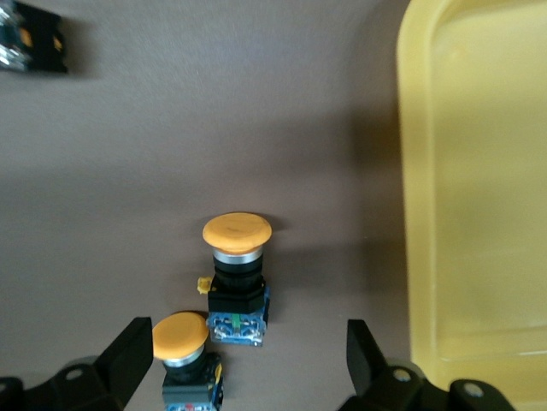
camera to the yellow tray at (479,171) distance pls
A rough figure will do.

19 cm

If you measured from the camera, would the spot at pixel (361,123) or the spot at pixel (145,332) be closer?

The spot at pixel (145,332)

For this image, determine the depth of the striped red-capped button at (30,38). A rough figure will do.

16 cm

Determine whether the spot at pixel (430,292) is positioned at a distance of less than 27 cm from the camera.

Yes

